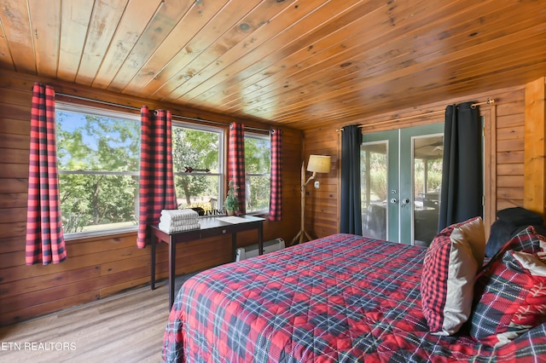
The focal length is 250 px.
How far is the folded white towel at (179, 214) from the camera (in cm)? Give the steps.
Endpoints: (160, 215), (198, 214)
True size ~ 39.5 cm
Apparent size = sqrt((198 - 160)**2 + (215 - 214)**2) = 38 px
Depth = focal length * true size / apparent size = 250 * 39.5 / 38 = 259.9 cm
